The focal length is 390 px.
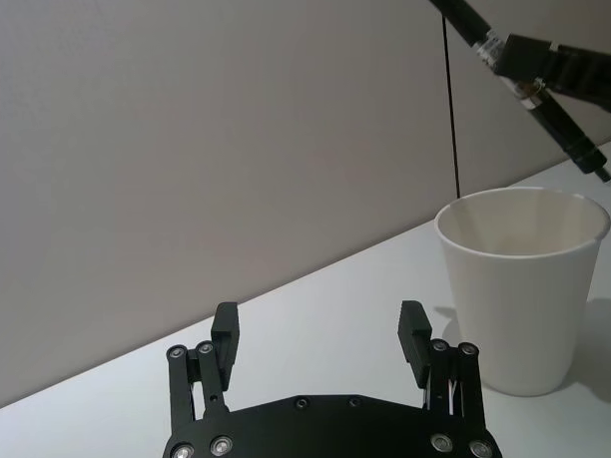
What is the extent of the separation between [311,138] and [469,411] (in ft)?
1.029

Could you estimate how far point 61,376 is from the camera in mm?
372

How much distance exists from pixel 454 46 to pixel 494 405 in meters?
0.367

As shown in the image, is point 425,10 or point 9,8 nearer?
point 9,8

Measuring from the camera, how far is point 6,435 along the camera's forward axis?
0.325m

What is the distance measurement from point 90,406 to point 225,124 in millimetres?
274

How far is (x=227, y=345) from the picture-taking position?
6.24 inches

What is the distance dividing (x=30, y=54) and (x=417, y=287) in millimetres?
370

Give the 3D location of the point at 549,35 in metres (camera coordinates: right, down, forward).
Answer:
(0.300, -0.238, 0.480)

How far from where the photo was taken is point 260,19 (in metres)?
0.343

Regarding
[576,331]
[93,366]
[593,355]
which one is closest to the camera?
[576,331]

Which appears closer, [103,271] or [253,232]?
[103,271]

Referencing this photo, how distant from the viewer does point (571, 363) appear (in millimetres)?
257

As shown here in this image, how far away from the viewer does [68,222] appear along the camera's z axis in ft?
1.091

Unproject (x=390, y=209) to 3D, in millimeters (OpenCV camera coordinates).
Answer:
(102, -24, 469)

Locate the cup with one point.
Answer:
(521, 281)

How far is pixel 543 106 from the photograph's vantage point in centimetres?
16.0

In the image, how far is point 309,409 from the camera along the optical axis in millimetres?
124
